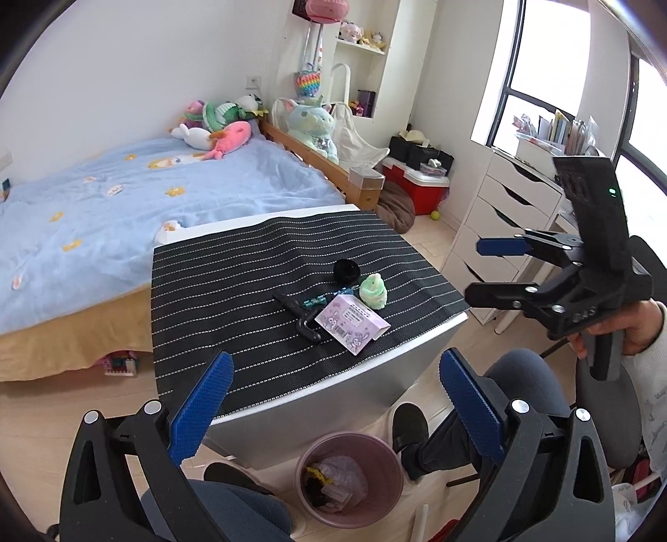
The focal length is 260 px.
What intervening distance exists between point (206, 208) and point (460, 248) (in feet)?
3.344

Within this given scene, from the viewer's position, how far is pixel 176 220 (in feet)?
1.647

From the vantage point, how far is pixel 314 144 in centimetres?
110.6

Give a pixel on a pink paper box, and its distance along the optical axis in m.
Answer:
[352, 325], 0.274 m

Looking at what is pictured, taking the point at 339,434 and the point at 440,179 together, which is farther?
the point at 440,179

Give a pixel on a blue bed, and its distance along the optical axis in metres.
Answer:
(124, 208), 0.544 metres

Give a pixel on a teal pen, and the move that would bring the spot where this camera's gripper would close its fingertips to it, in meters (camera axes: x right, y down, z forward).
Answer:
(318, 300), offset (-0.021, -0.014, 0.178)

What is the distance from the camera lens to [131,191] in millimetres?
626

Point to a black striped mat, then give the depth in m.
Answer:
(233, 283), 0.318 m

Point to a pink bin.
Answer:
(350, 480)

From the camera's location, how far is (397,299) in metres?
0.347

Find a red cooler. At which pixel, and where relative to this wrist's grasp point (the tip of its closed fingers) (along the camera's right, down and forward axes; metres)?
(421, 186), offset (0.541, -0.648, 1.370)

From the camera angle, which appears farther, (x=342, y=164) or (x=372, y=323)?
(x=342, y=164)

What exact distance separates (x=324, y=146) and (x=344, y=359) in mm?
1145

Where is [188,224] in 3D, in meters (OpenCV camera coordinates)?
(-0.334, -0.133, 0.499)

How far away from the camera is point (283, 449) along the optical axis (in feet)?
1.313

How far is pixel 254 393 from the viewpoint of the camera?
219mm

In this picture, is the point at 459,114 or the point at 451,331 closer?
the point at 451,331

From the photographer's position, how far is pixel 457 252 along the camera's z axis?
1082 mm

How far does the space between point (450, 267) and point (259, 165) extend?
94.4 centimetres

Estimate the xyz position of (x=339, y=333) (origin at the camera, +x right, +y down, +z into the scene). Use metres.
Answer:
(0.003, 0.054, 0.272)

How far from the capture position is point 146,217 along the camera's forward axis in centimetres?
51.0

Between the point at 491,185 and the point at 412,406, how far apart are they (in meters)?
0.864
